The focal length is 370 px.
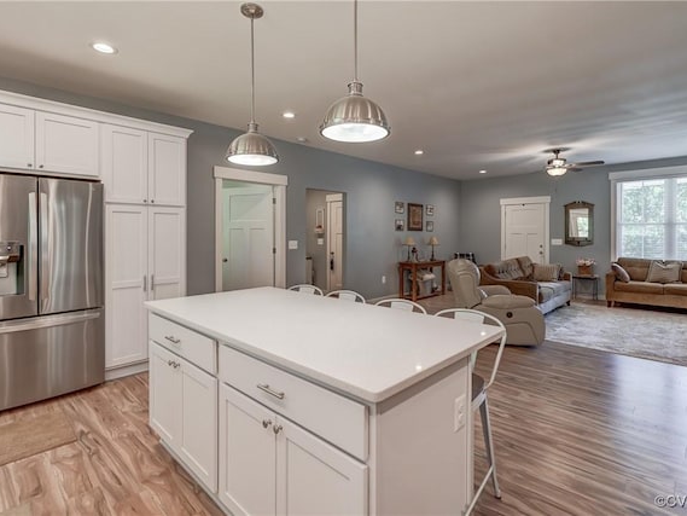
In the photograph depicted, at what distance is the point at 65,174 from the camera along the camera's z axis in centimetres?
308

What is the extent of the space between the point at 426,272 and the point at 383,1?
6.06 m

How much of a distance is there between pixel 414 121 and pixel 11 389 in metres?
4.50

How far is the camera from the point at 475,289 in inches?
182

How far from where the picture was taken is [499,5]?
2.14 meters

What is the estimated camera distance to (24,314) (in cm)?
282

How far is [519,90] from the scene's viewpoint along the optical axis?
339 cm

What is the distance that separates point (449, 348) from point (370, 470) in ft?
1.82

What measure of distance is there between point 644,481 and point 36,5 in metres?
4.32

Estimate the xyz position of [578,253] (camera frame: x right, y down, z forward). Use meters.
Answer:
(4.89, -0.10, 7.60)

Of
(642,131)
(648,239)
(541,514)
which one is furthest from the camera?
(648,239)

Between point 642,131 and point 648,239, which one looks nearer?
point 642,131

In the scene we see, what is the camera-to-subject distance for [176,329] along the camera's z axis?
2.01 metres

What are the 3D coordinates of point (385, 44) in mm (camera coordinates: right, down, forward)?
(296, -1493, 2560)

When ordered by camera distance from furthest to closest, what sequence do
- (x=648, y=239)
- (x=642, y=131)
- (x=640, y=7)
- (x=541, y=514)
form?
(x=648, y=239) > (x=642, y=131) > (x=640, y=7) > (x=541, y=514)

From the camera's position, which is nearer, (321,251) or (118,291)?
(118,291)

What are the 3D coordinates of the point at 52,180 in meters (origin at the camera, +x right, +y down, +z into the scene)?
(-2.30, -0.61, 2.90)

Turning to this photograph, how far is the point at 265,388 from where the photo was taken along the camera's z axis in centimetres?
139

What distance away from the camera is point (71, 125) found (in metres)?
3.07

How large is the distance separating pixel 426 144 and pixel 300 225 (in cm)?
222

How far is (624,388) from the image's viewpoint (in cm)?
312

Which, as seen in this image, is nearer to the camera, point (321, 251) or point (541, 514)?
point (541, 514)

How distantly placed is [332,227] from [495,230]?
4.06 meters
